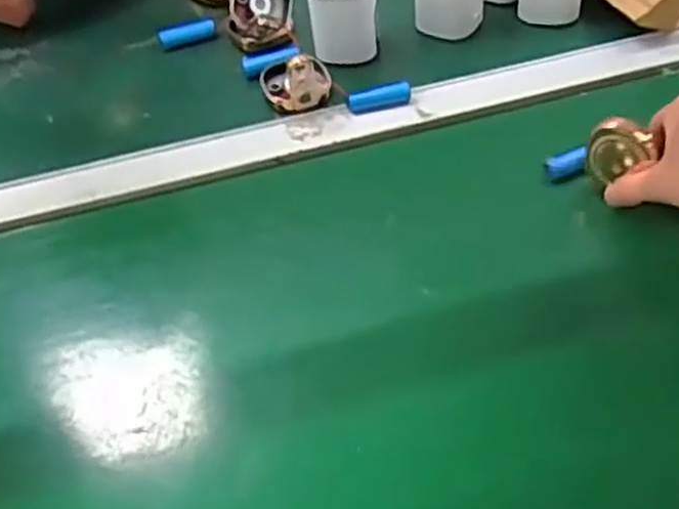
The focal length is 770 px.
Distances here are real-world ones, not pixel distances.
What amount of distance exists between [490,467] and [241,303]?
195mm

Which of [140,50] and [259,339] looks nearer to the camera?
[259,339]

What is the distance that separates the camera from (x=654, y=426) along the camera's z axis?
45.4 cm

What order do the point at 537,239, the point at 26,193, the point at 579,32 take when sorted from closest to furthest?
the point at 537,239, the point at 26,193, the point at 579,32

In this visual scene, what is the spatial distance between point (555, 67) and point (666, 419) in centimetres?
32.7

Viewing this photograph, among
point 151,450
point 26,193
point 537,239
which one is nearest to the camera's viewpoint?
point 151,450

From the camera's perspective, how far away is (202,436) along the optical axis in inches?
17.91

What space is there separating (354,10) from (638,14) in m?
0.240

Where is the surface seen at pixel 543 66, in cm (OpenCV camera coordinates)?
(17.2, -15.9, 65.5)

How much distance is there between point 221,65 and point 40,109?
166 mm

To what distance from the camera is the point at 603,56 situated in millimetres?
658

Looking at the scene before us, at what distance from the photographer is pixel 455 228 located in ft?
1.747

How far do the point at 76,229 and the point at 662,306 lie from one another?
411 mm

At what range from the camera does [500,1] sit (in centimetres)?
71.5

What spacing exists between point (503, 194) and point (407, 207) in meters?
0.070

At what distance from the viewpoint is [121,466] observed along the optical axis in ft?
1.472

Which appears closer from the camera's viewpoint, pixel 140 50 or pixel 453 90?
pixel 453 90

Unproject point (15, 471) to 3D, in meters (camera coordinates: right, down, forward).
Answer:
(-0.187, 0.126, 0.453)

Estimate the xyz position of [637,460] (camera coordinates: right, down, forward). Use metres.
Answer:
(0.180, 0.124, 0.452)

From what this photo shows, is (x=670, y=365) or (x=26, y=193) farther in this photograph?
(x=26, y=193)

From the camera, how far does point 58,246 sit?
1.871ft

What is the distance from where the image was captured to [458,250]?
525 mm

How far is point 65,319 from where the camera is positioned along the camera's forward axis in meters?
0.530
